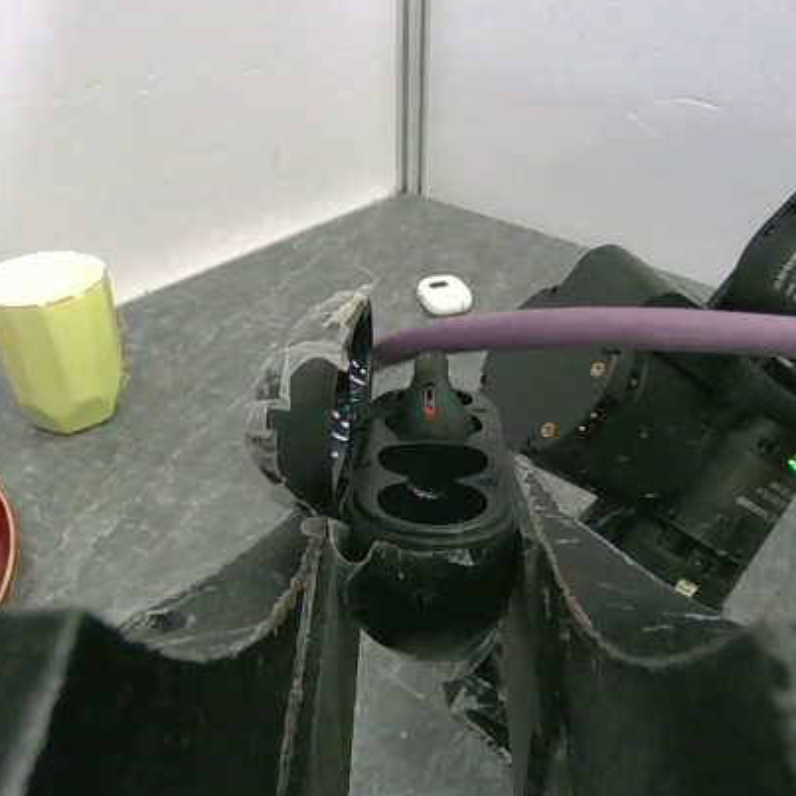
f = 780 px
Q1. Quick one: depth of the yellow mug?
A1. 19.1 inches.

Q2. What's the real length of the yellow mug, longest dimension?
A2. 5.1 inches.

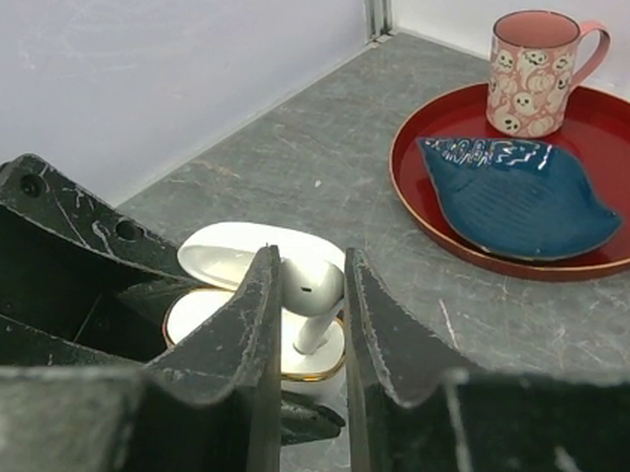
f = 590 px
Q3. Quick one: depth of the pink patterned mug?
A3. 23.8 inches.

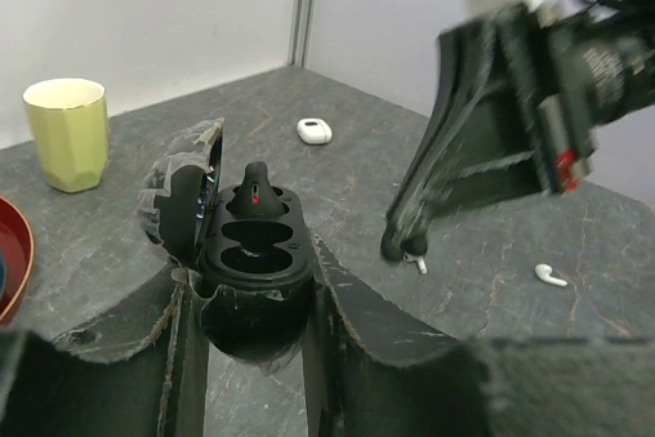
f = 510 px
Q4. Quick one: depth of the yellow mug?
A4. 19.9 inches.

